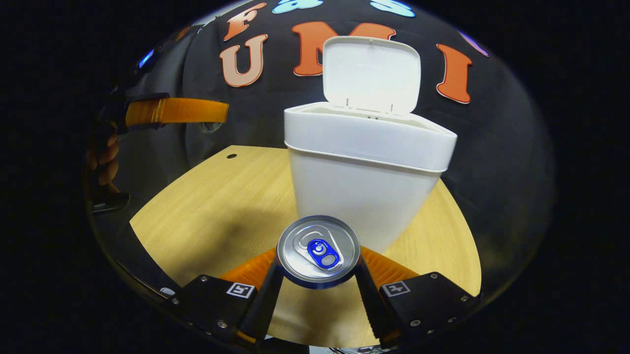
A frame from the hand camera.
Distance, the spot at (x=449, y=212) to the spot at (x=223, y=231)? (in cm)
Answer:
66.2
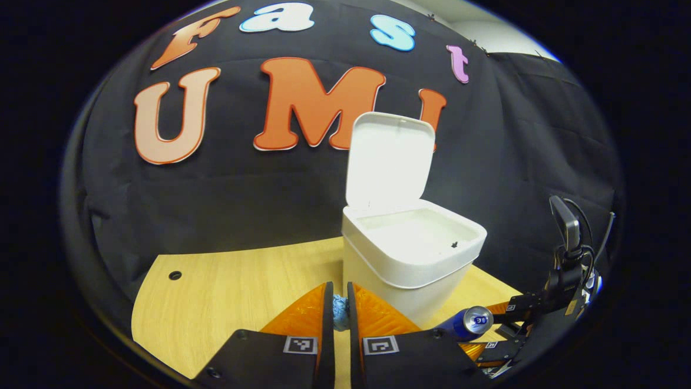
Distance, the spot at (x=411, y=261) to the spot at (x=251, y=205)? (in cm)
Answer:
47.4
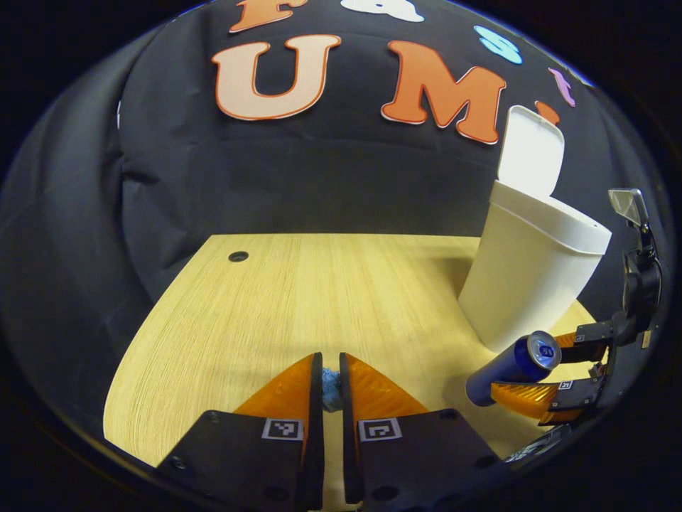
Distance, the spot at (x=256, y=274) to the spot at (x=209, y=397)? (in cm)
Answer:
32.1
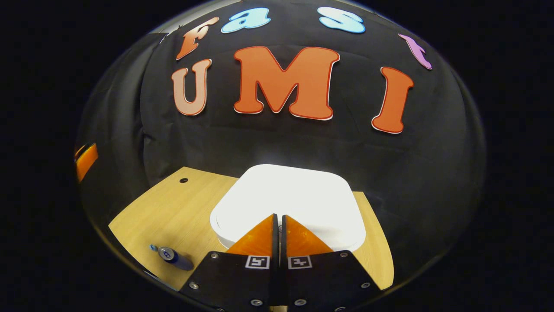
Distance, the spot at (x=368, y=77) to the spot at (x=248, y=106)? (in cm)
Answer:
44.7
